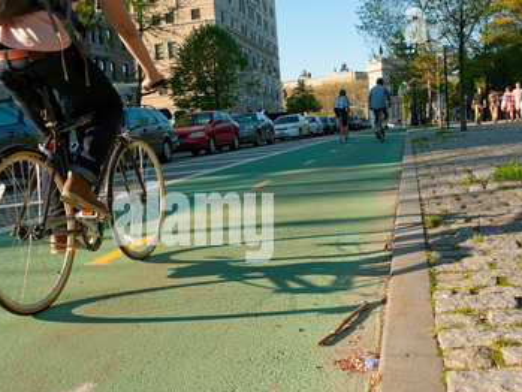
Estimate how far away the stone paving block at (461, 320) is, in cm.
310.4
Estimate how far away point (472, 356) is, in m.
2.650
